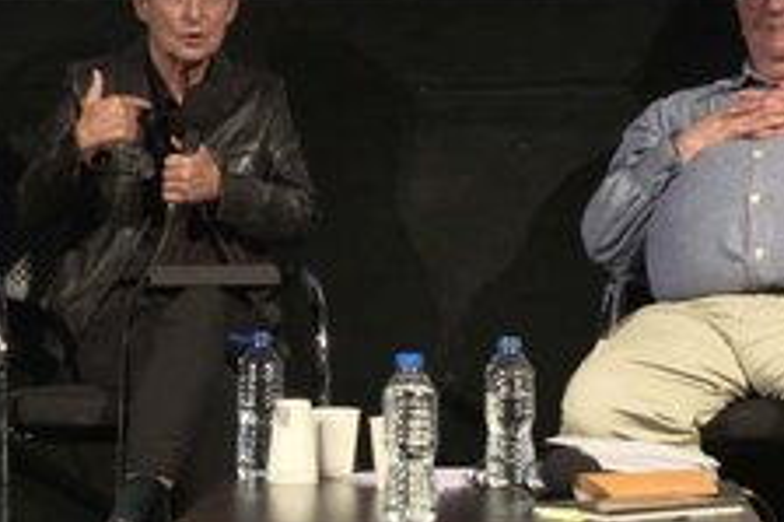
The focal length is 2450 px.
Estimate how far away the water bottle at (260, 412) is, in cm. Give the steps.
Edges: (259, 328), (259, 479)
True size ≈ 24.6 cm
Size in the image = 479 - 328 = 151 px
Distance = focal length · true size / size in the image = 2450 · 24.6 / 151 = 399.1 cm
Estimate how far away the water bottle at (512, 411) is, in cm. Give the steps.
Edges: (512, 334), (511, 487)
True size ≈ 22.9 cm
Size in the image = √((512 - 511)² + (487 - 334)²) = 153 px
Distance = focal length · true size / size in the image = 2450 · 22.9 / 153 = 366.7 cm
